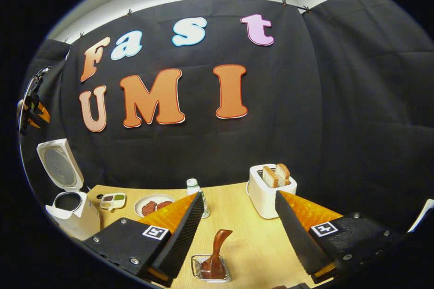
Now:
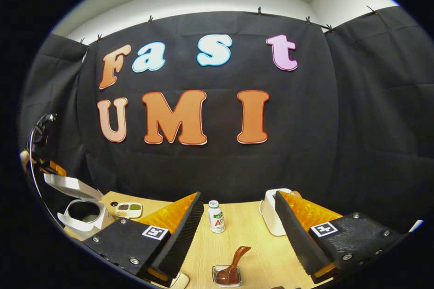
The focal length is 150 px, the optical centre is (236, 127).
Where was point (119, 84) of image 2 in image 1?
[98, 74]
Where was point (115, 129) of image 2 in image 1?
[96, 119]
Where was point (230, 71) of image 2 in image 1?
[205, 48]
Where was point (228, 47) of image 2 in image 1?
[203, 28]
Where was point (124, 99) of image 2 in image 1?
[103, 87]
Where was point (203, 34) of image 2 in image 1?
[179, 19]
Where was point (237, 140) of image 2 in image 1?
[216, 115]
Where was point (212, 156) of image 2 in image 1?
[191, 135]
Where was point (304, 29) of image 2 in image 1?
[280, 10]
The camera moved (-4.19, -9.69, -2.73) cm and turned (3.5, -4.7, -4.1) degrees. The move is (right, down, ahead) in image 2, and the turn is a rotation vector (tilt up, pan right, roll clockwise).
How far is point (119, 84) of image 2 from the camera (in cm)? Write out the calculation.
Match in image 1: (98, 74)
Lens distortion: too large to triangulate
Estimated depth ≈ 68.3 cm
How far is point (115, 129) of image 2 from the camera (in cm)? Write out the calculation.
Match in image 1: (96, 119)
Lens distortion: too large to triangulate
Estimated depth ≈ 72.1 cm
